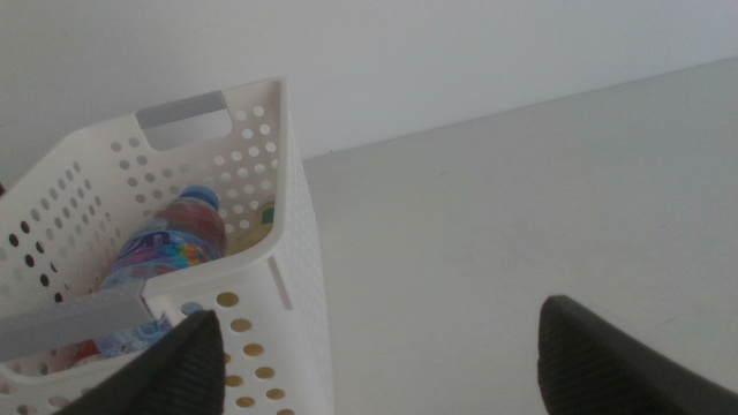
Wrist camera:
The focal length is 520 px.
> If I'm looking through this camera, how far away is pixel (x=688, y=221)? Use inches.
about 15.0 inches
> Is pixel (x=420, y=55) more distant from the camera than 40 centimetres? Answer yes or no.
yes
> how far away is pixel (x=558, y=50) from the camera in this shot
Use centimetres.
about 59.8 centimetres
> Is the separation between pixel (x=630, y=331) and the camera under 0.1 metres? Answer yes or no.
no
